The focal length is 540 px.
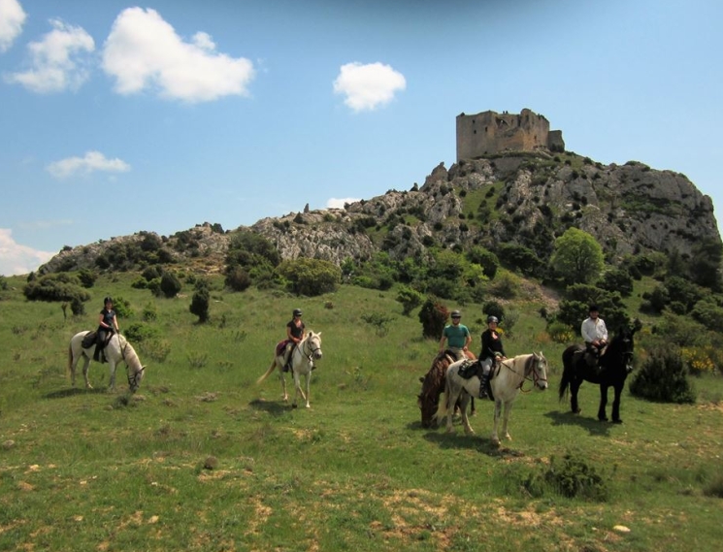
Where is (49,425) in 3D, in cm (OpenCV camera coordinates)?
(-682, 328, 1186)

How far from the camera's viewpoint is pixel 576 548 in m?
6.47

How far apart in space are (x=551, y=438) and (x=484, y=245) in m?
65.6

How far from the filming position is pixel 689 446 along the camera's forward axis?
11.4 metres

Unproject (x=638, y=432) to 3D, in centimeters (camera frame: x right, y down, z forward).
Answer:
(632, 357, 1222)

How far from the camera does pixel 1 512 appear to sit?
703 centimetres

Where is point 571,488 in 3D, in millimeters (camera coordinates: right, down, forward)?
(3226, 3269, 8246)

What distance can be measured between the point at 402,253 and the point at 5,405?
58.8 m

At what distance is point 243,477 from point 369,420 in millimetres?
4802

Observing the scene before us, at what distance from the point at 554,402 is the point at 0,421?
1404cm

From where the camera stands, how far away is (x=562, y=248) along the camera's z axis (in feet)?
216

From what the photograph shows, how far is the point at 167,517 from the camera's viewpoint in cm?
708

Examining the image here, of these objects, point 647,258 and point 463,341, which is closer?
point 463,341

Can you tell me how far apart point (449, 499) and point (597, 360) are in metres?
7.15

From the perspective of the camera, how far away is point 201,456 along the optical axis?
9746 mm

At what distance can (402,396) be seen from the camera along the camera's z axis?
15.9m

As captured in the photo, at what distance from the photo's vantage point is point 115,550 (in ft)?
20.8

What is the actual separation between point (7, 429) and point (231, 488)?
21.9 ft

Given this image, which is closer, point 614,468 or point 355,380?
point 614,468

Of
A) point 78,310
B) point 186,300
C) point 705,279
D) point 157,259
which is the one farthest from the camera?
point 705,279

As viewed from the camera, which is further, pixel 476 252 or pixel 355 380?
pixel 476 252

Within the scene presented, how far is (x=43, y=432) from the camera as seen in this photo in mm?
11410

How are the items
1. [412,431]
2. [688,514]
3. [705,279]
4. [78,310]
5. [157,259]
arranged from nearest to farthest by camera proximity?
[688,514] < [412,431] < [78,310] < [157,259] < [705,279]
